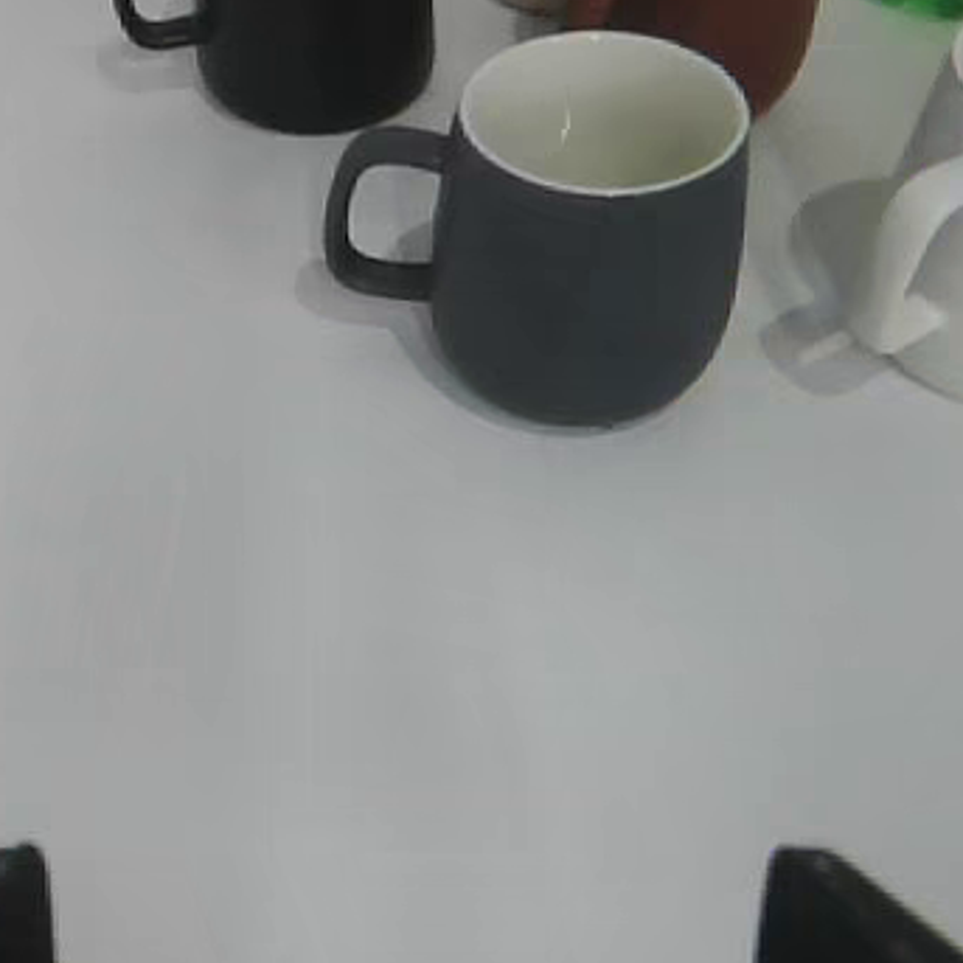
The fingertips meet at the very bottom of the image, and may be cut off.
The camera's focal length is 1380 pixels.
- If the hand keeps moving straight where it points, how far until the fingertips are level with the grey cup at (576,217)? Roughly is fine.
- 10 inches
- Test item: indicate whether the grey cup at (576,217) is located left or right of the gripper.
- right
